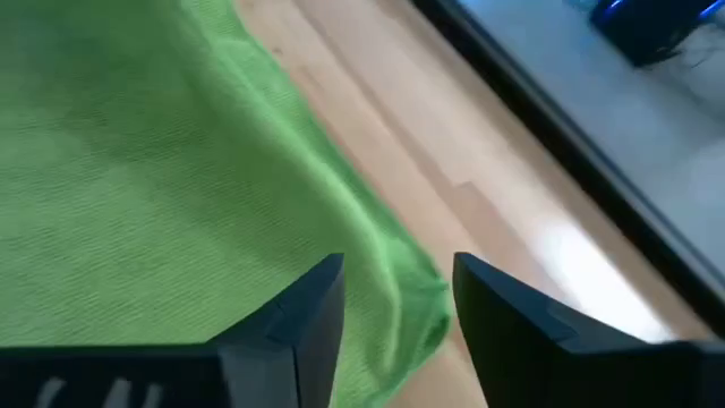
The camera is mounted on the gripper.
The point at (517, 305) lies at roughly 0.071m from the camera.
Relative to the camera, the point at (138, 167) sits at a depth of 0.173m.
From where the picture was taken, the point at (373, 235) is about 0.179m away.
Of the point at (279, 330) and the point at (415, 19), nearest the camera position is the point at (279, 330).
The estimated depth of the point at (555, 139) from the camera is 0.244m.
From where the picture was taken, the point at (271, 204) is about 0.178m away.
